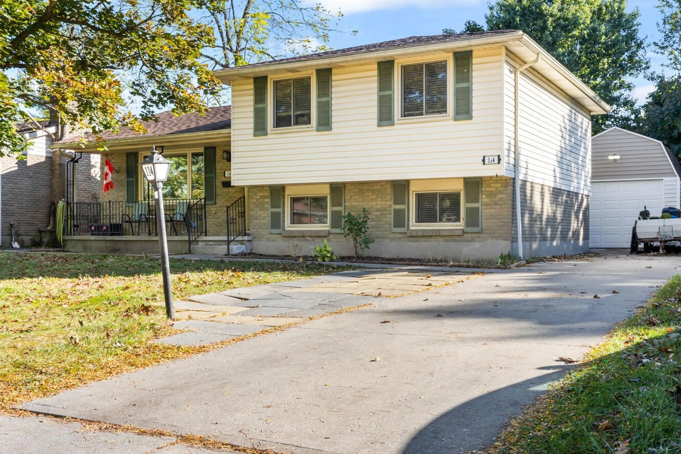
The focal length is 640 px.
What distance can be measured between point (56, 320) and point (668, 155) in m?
20.8

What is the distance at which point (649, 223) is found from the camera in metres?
18.6

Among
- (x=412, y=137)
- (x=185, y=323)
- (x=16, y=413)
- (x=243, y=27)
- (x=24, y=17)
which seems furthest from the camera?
(x=243, y=27)

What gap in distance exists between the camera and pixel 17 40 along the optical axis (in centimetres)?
1311

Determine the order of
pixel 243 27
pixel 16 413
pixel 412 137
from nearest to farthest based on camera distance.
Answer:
pixel 16 413, pixel 412 137, pixel 243 27

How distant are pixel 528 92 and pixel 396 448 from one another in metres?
13.8

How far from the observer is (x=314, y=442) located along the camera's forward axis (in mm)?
3752

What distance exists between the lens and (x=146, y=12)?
623 inches

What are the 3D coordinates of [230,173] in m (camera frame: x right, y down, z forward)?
(-3.22, -1.55, 18.80)

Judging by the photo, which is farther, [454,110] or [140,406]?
[454,110]

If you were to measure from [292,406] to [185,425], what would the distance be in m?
0.73

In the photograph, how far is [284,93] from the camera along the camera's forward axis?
654 inches

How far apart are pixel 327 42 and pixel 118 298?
2114cm

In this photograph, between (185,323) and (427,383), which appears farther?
(185,323)

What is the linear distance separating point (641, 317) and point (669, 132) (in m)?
21.9

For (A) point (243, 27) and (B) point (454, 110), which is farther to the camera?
(A) point (243, 27)

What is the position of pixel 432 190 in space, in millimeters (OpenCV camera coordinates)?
(2213, -887, 15432)

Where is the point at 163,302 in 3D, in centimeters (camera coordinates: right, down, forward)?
(-245, 104, 887)

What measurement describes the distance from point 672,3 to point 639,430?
3346 centimetres

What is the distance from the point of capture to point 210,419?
13.9 ft

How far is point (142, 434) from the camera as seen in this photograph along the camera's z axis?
4.04 m

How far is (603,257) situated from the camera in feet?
57.3

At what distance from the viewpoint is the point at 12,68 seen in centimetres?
1484
